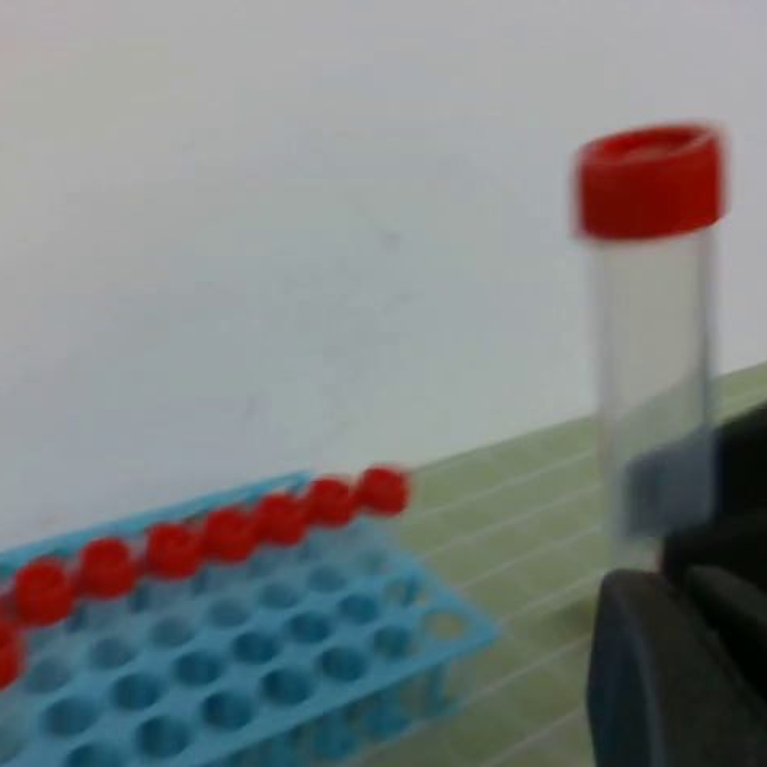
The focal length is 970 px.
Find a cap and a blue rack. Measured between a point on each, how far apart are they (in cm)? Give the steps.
Cap: at (107, 574), depth ≈ 46.0 cm
Blue rack: at (306, 663), depth ≈ 48.9 cm
Difference across the image ≈ 10.6 cm
Depth difference = 48.9 − 46.0 = 2.9 cm
Total distance = √(difference across the image² + depth difference²) = √(10.6² + 2.9²) = 11.0 cm
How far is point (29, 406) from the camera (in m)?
0.589
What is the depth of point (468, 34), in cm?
64.9
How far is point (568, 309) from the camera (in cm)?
79.7
